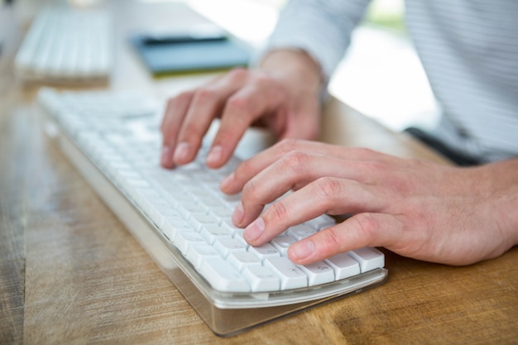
(1) is the second white keyboard at (67,45) behind the spot at pixel (388,228) depth-wise
Answer yes or no.
Solution: Yes
(2) The spot at pixel (515,283) or the spot at pixel (193,136): which one is nearer the camera?
Solution: The spot at pixel (515,283)
(3) What is the depth value of the white keyboard at (194,218)? [metres]
Solution: Approximately 0.666m
(4) Looking at this photo, what's the depth of the spot at pixel (321,190)? [metres]
Solution: Approximately 0.649m
(5) what's the real distance the white keyboard at (194,218) to the second white keyboard at (67,45)
[metres]
Solution: Approximately 0.684m
(6) I'm wondering how far the spot at pixel (388,228) is from the spot at pixel (321,190). [metres]
Solution: Approximately 0.058m
